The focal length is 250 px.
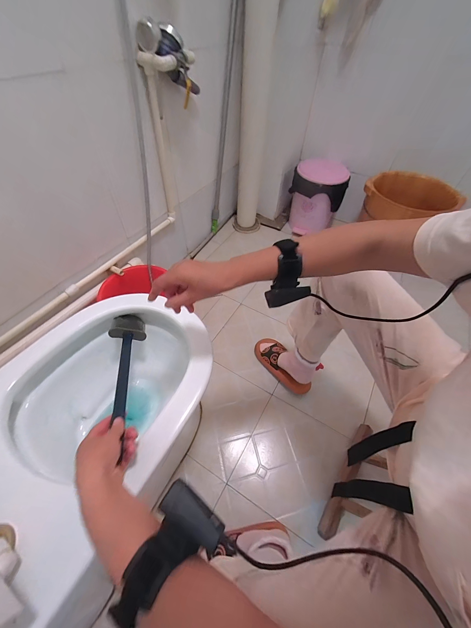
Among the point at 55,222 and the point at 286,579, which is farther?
the point at 55,222

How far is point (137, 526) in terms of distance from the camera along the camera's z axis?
0.25 metres

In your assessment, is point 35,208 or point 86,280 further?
point 86,280

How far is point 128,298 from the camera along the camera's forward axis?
584mm

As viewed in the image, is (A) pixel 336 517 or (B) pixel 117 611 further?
(A) pixel 336 517

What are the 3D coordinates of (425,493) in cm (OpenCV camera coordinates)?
(18.2, 17.2, 23.4)

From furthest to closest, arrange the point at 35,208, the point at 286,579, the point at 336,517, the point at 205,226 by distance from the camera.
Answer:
the point at 205,226
the point at 35,208
the point at 336,517
the point at 286,579

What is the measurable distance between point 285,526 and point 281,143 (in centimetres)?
167.0

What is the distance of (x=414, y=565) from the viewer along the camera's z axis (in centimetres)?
31.8

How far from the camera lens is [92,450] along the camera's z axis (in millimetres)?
302

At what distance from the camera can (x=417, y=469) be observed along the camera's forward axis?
25.2cm

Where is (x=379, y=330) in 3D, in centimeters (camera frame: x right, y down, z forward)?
(27.6, 3.1, 47.0)

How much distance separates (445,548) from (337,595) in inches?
6.47

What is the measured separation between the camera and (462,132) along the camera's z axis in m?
0.97

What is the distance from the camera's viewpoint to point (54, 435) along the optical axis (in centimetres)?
52.4

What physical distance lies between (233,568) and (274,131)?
167.7cm

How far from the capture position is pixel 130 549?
233 millimetres

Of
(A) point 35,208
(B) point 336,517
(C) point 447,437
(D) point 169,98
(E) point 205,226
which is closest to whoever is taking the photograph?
(C) point 447,437

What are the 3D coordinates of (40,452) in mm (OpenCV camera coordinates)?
(-390, 277, 492)

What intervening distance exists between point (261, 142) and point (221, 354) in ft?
3.89

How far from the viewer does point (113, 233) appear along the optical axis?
854 mm

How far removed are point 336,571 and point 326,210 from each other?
141.6 centimetres

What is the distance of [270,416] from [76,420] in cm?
55.3
